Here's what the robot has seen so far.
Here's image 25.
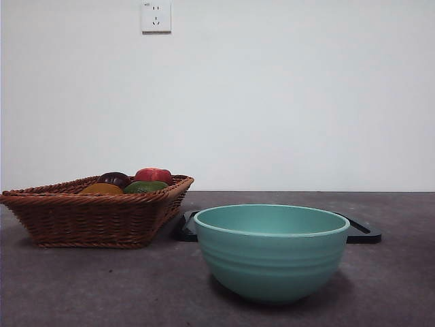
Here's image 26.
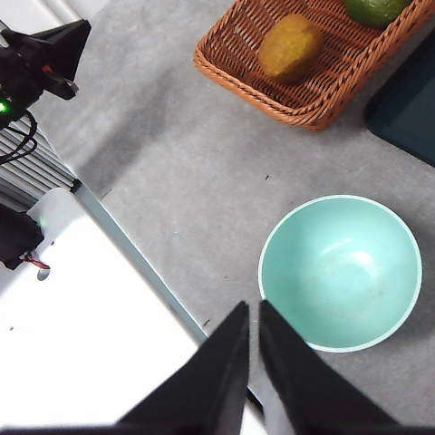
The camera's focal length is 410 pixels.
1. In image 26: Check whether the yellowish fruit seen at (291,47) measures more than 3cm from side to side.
yes
